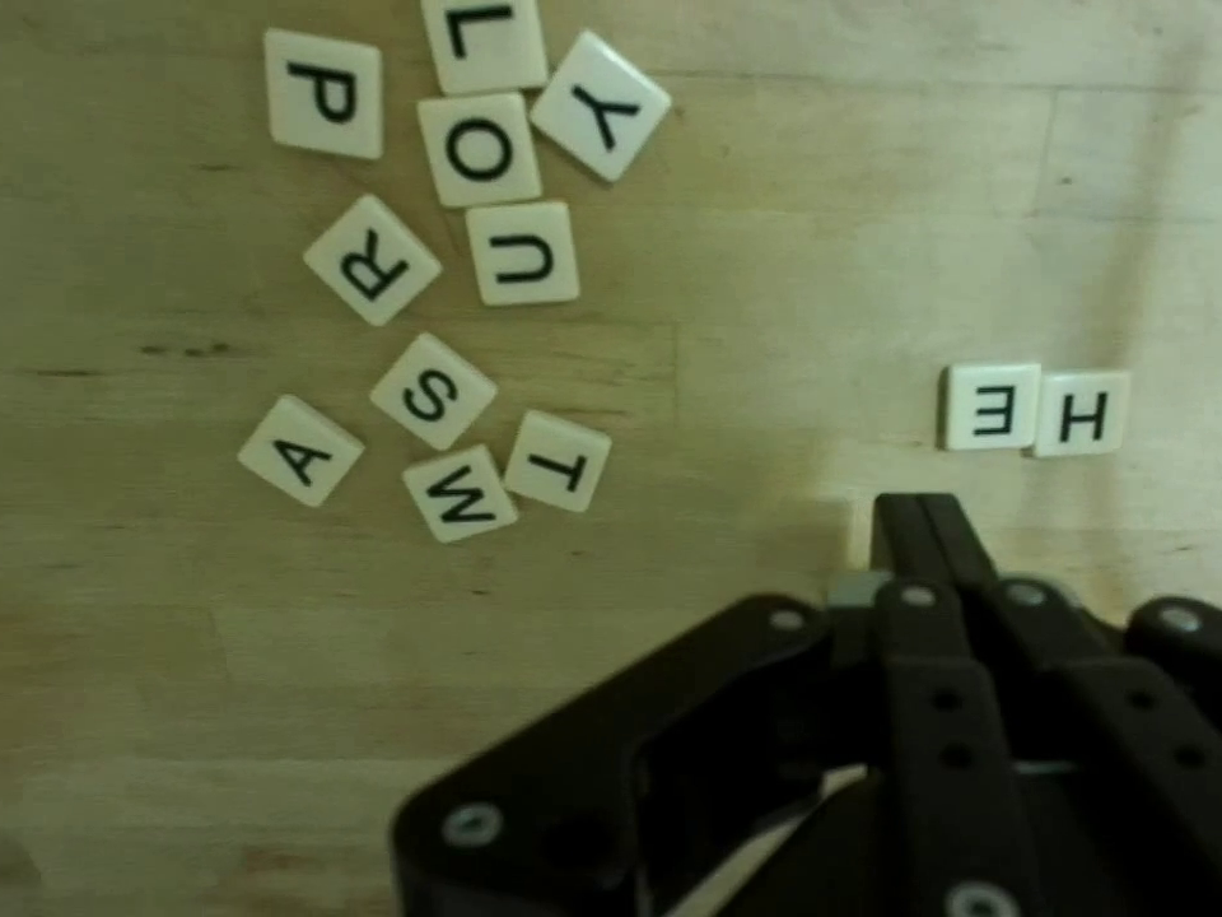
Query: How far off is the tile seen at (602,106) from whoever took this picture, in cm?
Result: 16.4 cm.
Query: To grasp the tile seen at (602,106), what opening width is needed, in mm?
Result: 19 mm.
